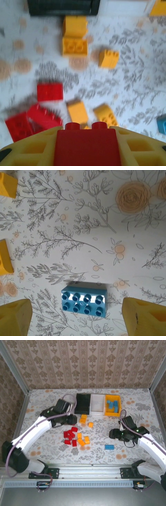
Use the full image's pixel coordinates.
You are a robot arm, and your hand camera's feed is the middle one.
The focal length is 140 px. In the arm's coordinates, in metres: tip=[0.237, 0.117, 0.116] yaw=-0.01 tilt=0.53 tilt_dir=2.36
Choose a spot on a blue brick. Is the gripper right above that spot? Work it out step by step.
Blue brick: at (84, 300)
Spot straight below the gripper: (104, 272)
Gap right in the image ≈ -0.023 m
Gap up in the image ≈ -0.035 m
Image right, in the arm's axes = (cos(yaw), sin(yaw)) = (cos(-0.01), sin(-0.01)) = (1.000, -0.010)
Image up, in the arm's axes = (-sin(yaw), cos(yaw)) = (0.010, 1.000)
Move = gap right · image right + gap up · image up = -0.023 · (1.000, -0.010) + (-0.035) · (0.010, 1.000) = (-0.023, -0.035) m
Goal = tip + move = (0.237, 0.117) + (-0.023, -0.035) = (0.214, 0.082) m
Length of the move = √((-0.023)² + (-0.035)²) = 0.042 m
Lined up (within 0.02 m)? 0.042 ≥ 0.02, so no
